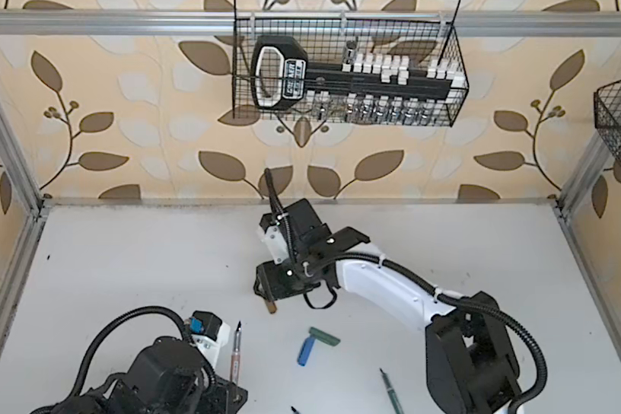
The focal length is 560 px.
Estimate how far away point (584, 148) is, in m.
1.15
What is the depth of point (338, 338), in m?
1.00
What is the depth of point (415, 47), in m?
0.95
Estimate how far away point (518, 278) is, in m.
1.10
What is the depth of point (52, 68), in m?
1.02
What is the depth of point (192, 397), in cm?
57.4
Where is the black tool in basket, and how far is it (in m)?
(283, 74), 0.846 m
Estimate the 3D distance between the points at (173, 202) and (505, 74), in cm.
71.5
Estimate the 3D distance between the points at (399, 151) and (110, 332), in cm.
73.5
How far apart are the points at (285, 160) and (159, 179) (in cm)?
27.7
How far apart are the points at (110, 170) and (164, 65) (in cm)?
29.3
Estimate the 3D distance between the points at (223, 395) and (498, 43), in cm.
77.7
